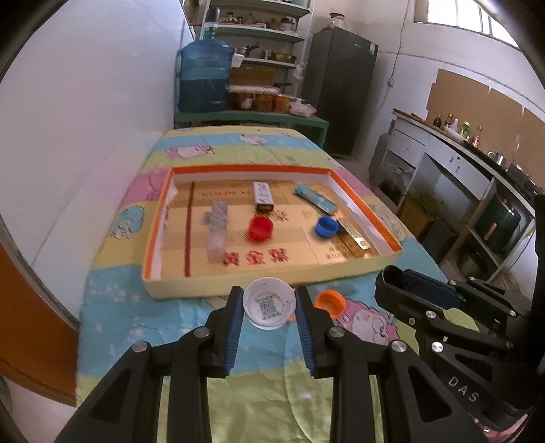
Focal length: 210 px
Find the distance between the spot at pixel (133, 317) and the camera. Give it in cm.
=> 15.5 cm or so.
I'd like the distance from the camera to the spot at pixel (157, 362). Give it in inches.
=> Approximately 2.5 in.
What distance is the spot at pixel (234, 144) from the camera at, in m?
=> The depth is 0.520 m.
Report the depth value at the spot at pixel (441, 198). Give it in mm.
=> Roughly 1140 mm.
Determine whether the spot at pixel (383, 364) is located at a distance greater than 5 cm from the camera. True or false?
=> True
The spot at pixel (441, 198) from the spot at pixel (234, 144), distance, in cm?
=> It's about 150.4 cm.
